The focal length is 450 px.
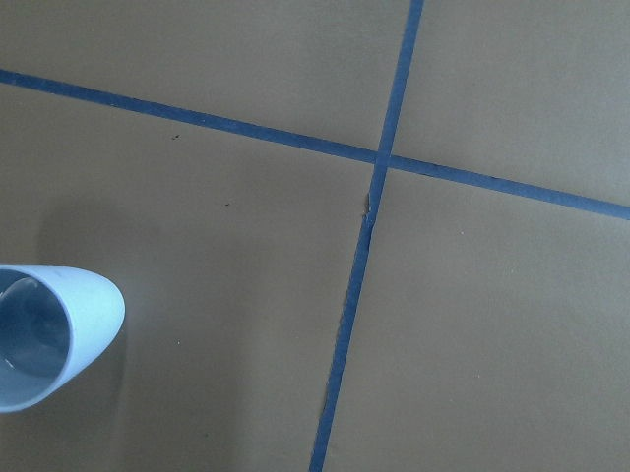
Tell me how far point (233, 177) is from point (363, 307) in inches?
5.60

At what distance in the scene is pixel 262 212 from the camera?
352mm

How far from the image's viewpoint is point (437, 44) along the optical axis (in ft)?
1.173

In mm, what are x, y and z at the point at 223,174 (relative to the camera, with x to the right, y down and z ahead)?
(-71, -46, 351)

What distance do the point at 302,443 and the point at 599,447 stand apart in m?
0.237

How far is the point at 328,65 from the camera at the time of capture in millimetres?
354

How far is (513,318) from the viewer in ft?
1.176

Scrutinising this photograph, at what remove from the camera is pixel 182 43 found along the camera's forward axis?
13.80 inches

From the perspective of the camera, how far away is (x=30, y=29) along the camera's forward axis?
34.6 cm

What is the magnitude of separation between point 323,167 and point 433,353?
0.554ft

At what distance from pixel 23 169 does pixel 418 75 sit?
1.026ft

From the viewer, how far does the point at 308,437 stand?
1.154 ft

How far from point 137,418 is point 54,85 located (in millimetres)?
262

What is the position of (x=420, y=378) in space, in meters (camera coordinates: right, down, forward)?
(0.082, 0.112, 0.355)

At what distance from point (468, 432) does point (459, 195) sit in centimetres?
18.6

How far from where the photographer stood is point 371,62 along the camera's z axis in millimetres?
356

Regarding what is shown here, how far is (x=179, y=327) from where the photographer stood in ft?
1.145

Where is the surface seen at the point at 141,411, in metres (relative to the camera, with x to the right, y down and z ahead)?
(-0.134, 0.135, 0.347)
